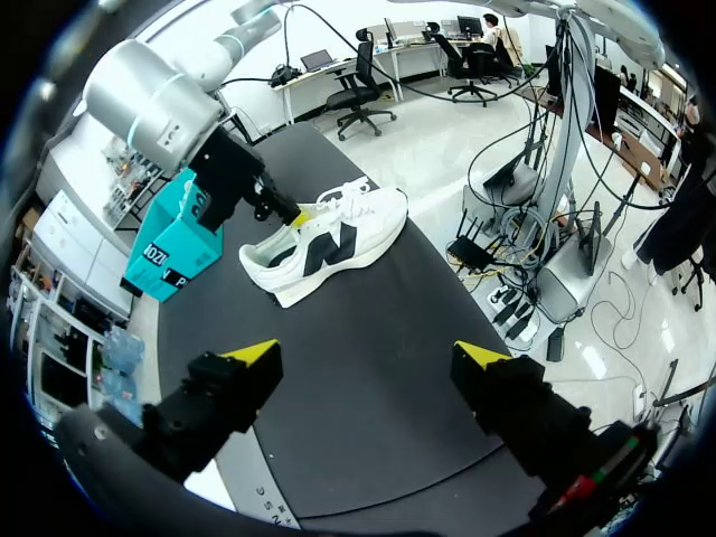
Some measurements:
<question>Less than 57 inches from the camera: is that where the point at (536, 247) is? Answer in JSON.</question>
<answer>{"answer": true}</answer>
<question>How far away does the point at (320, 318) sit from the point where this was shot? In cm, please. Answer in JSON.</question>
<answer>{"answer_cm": 36.1}</answer>
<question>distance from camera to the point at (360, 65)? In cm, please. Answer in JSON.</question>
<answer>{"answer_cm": 168.9}</answer>
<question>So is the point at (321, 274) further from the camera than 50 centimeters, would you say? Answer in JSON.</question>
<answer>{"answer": false}</answer>
